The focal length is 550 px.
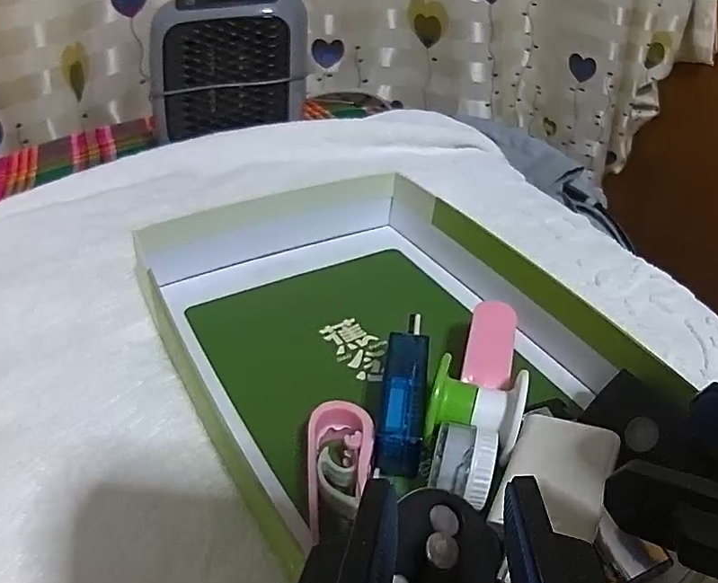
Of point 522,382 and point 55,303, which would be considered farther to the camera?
point 55,303

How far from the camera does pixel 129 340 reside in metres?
0.23

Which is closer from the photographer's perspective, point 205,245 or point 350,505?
point 350,505

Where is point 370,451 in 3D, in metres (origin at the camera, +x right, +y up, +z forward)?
(0.003, -0.049, 0.167)

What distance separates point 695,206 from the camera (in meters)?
0.85

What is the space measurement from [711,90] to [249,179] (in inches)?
32.41

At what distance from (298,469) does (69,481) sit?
0.09 metres

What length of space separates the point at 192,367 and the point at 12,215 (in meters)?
0.24

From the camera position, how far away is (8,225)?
12.10 inches

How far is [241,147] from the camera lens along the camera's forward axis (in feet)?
1.24

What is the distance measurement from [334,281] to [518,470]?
14.1 centimetres

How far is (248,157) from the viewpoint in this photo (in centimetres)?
37.4

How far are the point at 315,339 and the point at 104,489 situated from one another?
108mm

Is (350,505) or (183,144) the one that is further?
(183,144)

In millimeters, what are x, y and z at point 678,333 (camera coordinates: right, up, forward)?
(163, -19, 250)

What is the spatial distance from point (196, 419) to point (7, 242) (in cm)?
20.0

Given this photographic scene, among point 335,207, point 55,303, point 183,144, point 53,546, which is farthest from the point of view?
point 183,144

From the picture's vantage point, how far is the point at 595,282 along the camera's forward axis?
0.28 m

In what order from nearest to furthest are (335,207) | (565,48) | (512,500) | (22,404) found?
(512,500) → (22,404) → (335,207) → (565,48)

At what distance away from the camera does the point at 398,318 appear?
24.9cm

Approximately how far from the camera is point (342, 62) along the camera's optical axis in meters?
0.76

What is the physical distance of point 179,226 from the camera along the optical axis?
24.8 cm

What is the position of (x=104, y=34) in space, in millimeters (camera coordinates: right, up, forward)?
(-297, 295, 536)
